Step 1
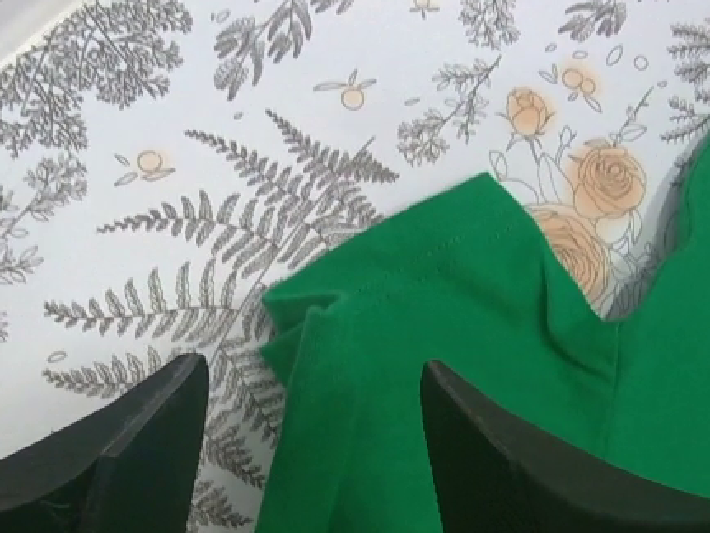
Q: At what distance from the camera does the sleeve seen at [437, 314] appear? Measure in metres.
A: 0.205 metres.
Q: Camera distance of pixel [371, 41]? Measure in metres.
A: 0.237 metres.
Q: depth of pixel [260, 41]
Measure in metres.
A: 0.227 metres.
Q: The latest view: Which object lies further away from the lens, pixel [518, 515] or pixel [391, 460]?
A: Pixel [391, 460].
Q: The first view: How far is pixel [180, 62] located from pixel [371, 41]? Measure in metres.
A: 0.069 metres.
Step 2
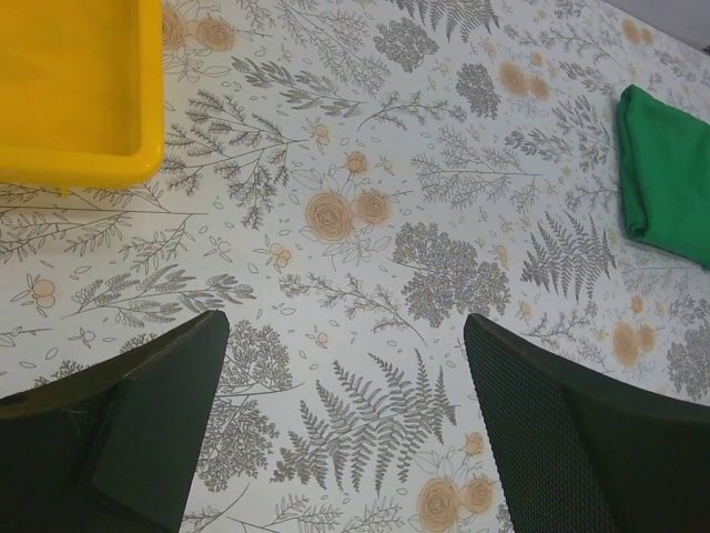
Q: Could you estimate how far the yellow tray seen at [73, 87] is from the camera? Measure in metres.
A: 0.270 metres.
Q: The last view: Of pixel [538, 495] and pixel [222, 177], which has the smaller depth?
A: Pixel [538, 495].
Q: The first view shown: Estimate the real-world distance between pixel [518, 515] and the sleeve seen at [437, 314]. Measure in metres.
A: 0.128 metres.
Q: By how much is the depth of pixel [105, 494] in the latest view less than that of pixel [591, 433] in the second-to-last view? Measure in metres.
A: 0.131 metres.
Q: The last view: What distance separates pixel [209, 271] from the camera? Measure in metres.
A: 0.289 metres.
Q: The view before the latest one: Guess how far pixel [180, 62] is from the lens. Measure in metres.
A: 0.218 metres.
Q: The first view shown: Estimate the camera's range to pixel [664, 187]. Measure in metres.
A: 0.247 metres.
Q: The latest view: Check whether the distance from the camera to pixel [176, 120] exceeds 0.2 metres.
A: Yes.
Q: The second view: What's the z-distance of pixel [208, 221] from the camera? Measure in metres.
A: 0.295 metres.
